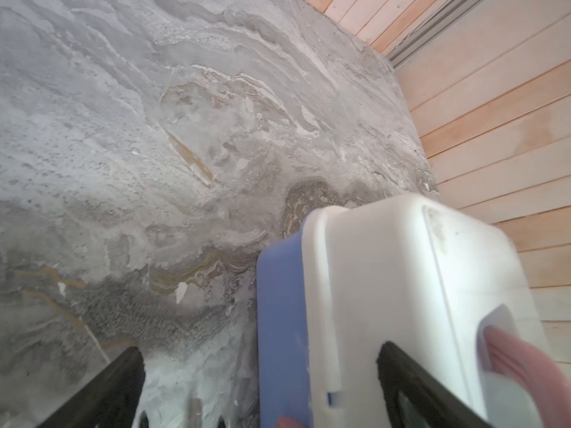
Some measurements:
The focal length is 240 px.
The estimated depth of pixel (281, 66) from the camera is 311 mm.
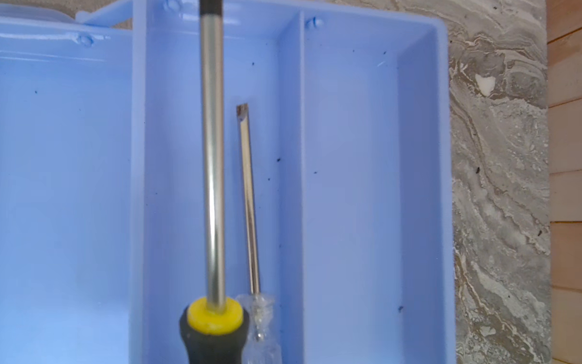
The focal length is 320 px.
The estimated depth of pixel (34, 186) from the camera is 123 mm.
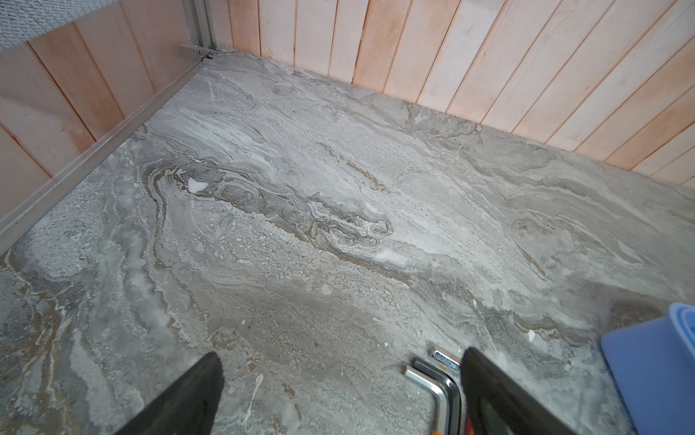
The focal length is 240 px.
The estimated depth of pixel (577, 56) from the camera is 409 mm.
